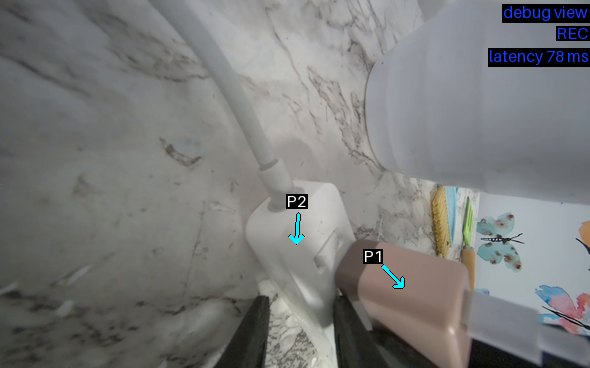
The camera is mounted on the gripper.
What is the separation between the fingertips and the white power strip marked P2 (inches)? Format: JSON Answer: {"result_in": 1.4}
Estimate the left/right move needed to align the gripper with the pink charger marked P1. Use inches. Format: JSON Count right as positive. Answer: {"right_in": 1.5}
